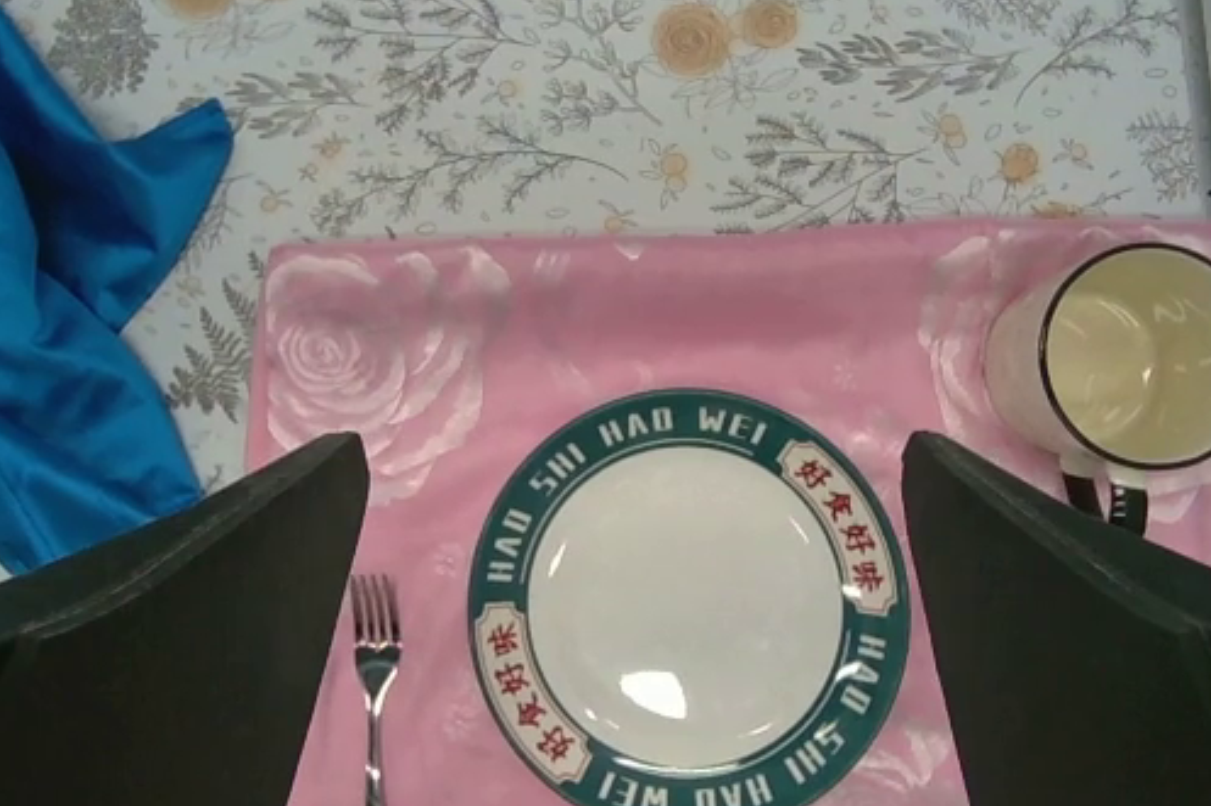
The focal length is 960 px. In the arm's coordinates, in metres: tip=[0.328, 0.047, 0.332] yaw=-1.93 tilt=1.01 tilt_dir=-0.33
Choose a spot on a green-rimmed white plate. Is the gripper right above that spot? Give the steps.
Green-rimmed white plate: pixel (690, 590)
Where the gripper would land: (676, 462)
Error right in the picture ≈ 0.006 m
Error up in the picture ≈ -0.060 m
Picture right, in the arm's axes = (cos(yaw), sin(yaw)) = (cos(-1.93), sin(-1.93)) = (-0.352, -0.936)
Picture up, in the arm's axes = (-sin(yaw), cos(yaw)) = (0.936, -0.352)
Move = error right · picture right + error up · picture up = 0.006 · (-0.352, -0.936) + (-0.060) · (0.936, -0.352) = (-0.058, 0.016) m
Target = tip + move = (0.328, 0.047) + (-0.058, 0.016) = (0.270, 0.063) m
Length of the move = √((-0.058)² + 0.016²) = 0.060 m
Lined up (within 0.02 m)? 0.060 ≥ 0.02, so no
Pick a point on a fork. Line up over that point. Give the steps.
Fork: pixel (376, 607)
Where the gripper would land: (676, 462)
Error right in the picture ≈ -0.145 m
Error up in the picture ≈ -0.069 m
Picture right, in the arm's axes = (cos(yaw), sin(yaw)) = (cos(-1.93), sin(-1.93)) = (-0.352, -0.936)
Picture up, in the arm's axes = (-sin(yaw), cos(yaw)) = (0.936, -0.352)
Move = error right · picture right + error up · picture up = -0.145 · (-0.352, -0.936) + (-0.069) · (0.936, -0.352) = (-0.014, 0.160) m
Target = tip + move = (0.328, 0.047) + (-0.014, 0.160) = (0.314, 0.207) m
Length of the move = √((-0.014)² + 0.160²) = 0.161 m
Lined up before the move (within 0.02 m)? 0.161 ≥ 0.02, so no
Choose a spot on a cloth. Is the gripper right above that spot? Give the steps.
Cloth: pixel (447, 351)
Where the gripper would land: (676, 462)
Error right in the picture ≈ -0.111 m
Error up in the picture ≈ 0.053 m
Picture right, in the arm's axes = (cos(yaw), sin(yaw)) = (cos(-1.93), sin(-1.93)) = (-0.352, -0.936)
Picture up, in the arm's axes = (-sin(yaw), cos(yaw)) = (0.936, -0.352)
Move = error right · picture right + error up · picture up = -0.111 · (-0.352, -0.936) + 0.053 · (0.936, -0.352) = (0.089, 0.085) m
Target = tip + move = (0.328, 0.047) + (0.089, 0.085) = (0.417, 0.132) m
Length of the move = √(0.089² + 0.085²) = 0.123 m
Lined up (within 0.02 m)? 0.123 ≥ 0.02, so no
